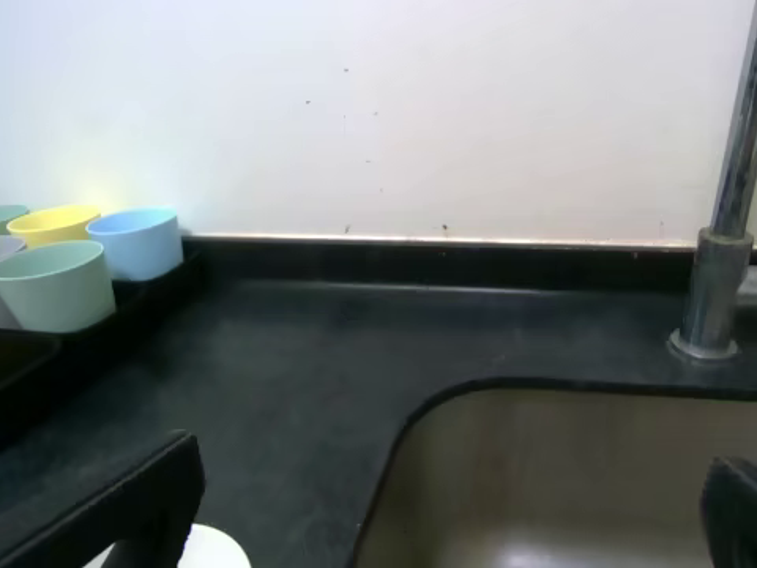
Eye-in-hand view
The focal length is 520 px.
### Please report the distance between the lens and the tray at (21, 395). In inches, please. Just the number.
13.4

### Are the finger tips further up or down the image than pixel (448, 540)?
up

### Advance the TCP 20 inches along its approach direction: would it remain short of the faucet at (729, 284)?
no

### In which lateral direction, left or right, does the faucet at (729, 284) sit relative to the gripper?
right

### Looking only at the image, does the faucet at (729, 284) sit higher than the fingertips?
yes

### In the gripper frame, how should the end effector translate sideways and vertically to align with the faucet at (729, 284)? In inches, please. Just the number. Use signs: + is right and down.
(7.6, 3.8)

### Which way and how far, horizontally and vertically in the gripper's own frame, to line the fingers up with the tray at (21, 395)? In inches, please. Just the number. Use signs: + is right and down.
(-11.4, 5.9)

